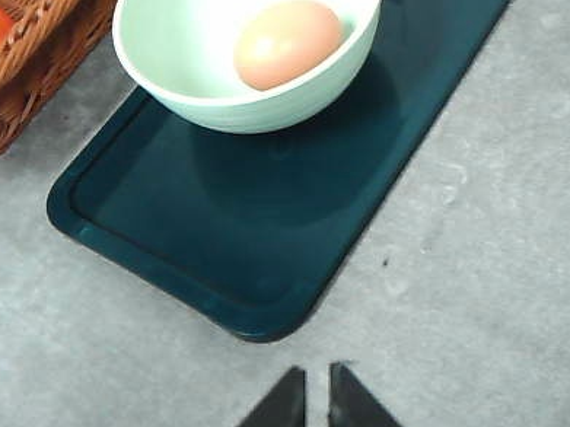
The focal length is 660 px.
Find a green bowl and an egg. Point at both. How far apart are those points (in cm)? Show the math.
Green bowl: at (188, 13), depth ≈ 35.0 cm
Egg: at (286, 44), depth ≈ 32.0 cm
Difference in the image plane ≈ 5.8 cm
Depth difference = 35.0 − 32.0 = 3.0 cm
Distance = √(difference in the image plane² + depth difference²) = √(5.8² + 3.0²) = 6.5 cm
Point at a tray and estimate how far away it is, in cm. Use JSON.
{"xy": [274, 230], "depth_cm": 31.9}
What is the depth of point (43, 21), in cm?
33.0
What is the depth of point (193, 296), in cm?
30.6
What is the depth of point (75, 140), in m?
0.379
